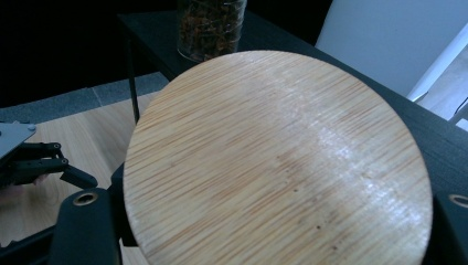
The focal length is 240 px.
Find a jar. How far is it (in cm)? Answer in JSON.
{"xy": [210, 19], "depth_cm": 21.4}
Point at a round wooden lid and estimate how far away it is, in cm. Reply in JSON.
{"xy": [275, 178], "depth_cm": 6.6}
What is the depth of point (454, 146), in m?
0.203
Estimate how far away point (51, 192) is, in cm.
34.3
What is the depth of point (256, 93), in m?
0.081
